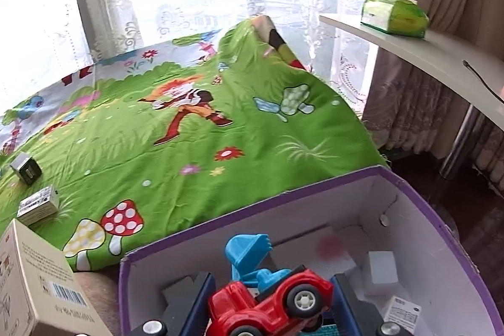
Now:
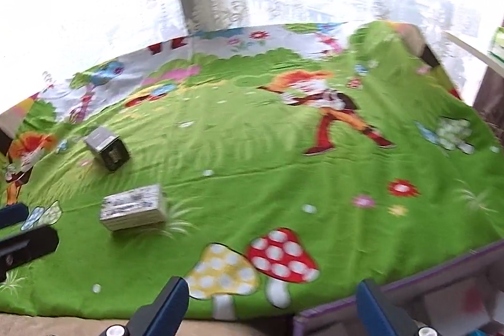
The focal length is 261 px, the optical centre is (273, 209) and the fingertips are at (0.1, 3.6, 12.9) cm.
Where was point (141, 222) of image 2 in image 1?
[42, 215]
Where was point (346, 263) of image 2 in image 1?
[165, 216]
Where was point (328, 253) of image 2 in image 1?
[153, 211]
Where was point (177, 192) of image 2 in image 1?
[67, 190]
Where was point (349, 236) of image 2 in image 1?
[170, 197]
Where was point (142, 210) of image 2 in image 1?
[40, 204]
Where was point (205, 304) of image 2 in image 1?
[72, 260]
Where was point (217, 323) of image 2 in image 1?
[79, 272]
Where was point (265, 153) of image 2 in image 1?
[127, 150]
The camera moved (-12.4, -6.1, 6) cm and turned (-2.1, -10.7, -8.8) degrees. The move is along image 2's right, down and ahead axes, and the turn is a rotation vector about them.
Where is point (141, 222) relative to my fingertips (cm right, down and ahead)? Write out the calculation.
Match in image 1: (42, 215)
Lens distortion: too large to triangulate
Estimated depth ~ 24.5 cm
Right of the camera ~ -13.6 cm
Down from the camera ~ 1.4 cm
From the fingertips = (right, down, depth) - fingertips = (-13.6, 1.4, 24.5) - (0.1, 3.6, 12.9) = (-13.7, -2.2, 11.6) cm
Would closing now pinch that exact spot? no
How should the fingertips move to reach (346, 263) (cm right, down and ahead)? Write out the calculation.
Match in image 1: (165, 216)
Lens distortion: too large to triangulate
Estimated depth ~ 20.9 cm
Right of the camera ~ 6.1 cm
Down from the camera ~ 4.5 cm
From the fingertips = (right, down, depth) - fingertips = (6.1, 4.5, 20.9) - (0.1, 3.6, 12.9) = (6.0, 0.9, 8.0) cm
Would closing now pinch that exact spot? no
